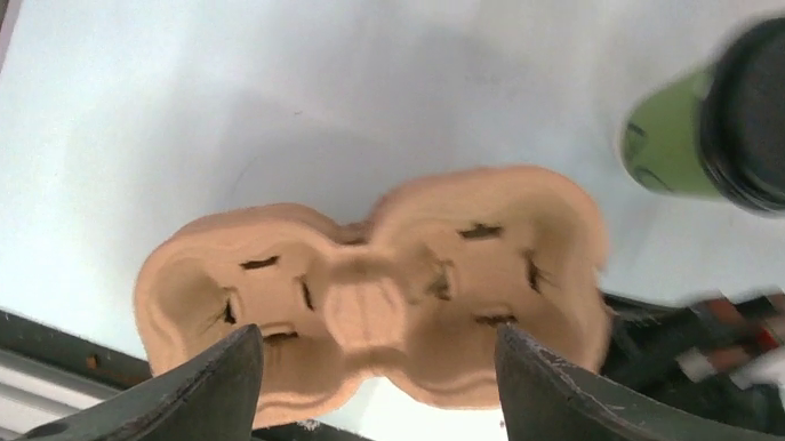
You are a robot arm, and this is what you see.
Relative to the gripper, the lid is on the right.
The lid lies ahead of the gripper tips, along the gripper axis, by 10.6 centimetres.
